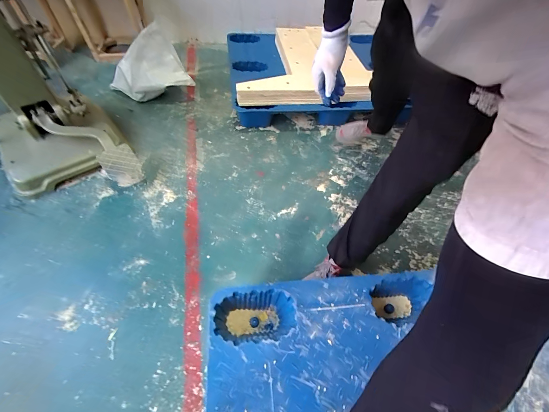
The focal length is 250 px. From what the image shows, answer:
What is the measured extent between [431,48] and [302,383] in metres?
0.71

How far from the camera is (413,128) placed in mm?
523

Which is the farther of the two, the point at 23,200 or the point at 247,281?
the point at 23,200

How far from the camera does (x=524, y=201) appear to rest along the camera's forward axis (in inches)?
5.74

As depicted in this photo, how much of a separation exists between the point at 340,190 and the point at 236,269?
2.019ft

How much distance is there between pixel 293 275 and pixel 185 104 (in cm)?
120.8

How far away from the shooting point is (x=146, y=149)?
1236 millimetres

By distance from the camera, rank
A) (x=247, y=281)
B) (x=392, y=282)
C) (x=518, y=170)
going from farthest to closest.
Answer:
(x=247, y=281)
(x=392, y=282)
(x=518, y=170)

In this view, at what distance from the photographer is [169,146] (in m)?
1.26

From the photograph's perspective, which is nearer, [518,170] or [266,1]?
[518,170]

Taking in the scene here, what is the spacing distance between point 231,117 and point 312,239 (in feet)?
2.90

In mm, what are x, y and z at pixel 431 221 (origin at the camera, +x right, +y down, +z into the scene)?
(714, 69, 1135)

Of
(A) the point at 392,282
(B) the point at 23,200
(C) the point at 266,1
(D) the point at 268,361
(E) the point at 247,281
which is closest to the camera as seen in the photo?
(D) the point at 268,361

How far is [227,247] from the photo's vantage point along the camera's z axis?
982 mm

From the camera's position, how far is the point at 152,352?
766 mm

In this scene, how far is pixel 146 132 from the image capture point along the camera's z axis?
1307 millimetres

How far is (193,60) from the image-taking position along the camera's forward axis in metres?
1.76

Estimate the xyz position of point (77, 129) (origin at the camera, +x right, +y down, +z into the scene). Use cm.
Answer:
(-87.9, -34.3, 111.5)

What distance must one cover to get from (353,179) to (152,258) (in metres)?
0.97

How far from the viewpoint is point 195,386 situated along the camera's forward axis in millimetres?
724

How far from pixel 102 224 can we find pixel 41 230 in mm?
220

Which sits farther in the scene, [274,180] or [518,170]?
[274,180]

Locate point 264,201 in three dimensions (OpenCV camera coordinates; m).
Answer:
(-0.046, -0.020, 1.128)
